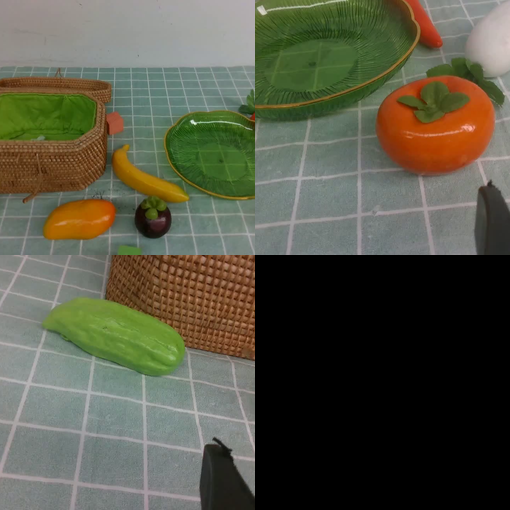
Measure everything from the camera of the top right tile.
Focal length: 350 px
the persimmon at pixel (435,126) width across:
3in
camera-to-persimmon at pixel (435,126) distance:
9in
